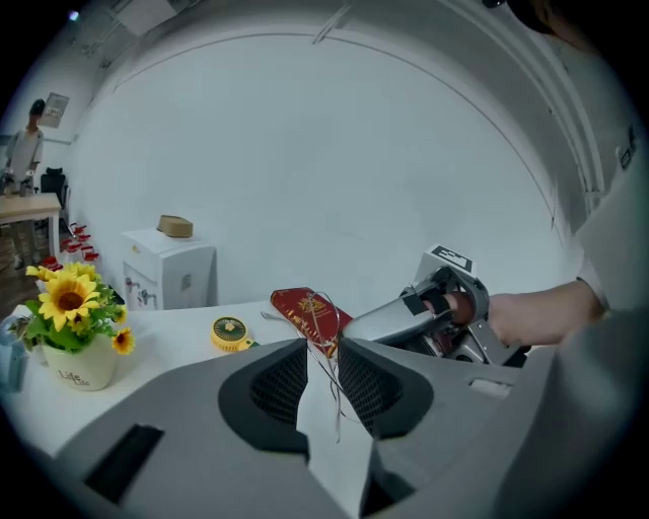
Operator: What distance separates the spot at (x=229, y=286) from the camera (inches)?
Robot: 26.1
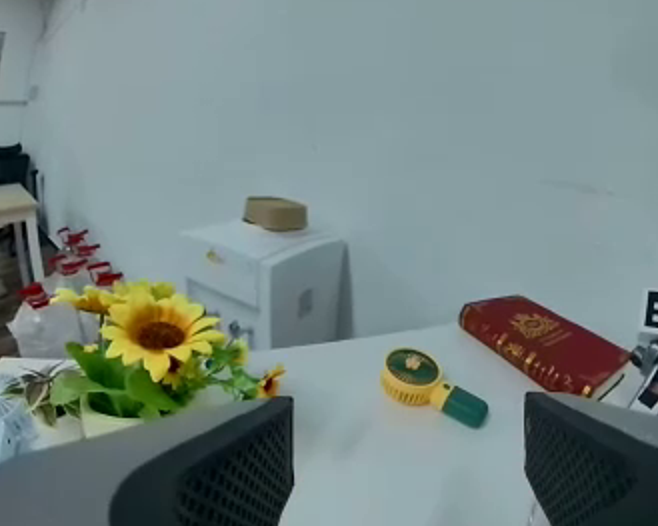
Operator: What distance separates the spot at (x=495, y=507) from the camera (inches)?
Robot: 8.4
